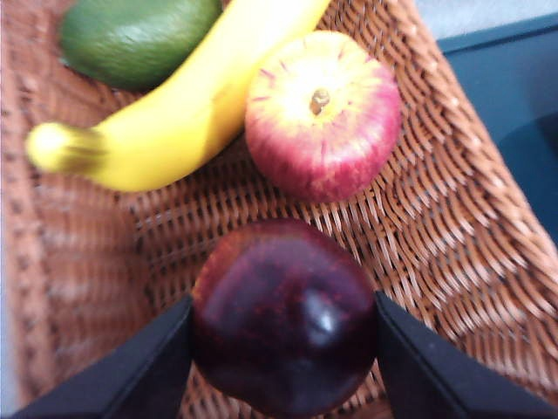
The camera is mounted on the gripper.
To put the green fruit at [128, 44] where the apple at [323, 124] is, should it go right or left in the photo? Right
Relative to the green fruit at [128, 44], which way is the wicker basket at [445, 233] in the photo: right or left? Right
I need the image direction: is the green fruit at [128, 44] up or down from the apple at [323, 124] in this shot? Up
Assess: is the apple at [323, 124] narrow enough for a finger spread of 10 centimetres? Yes
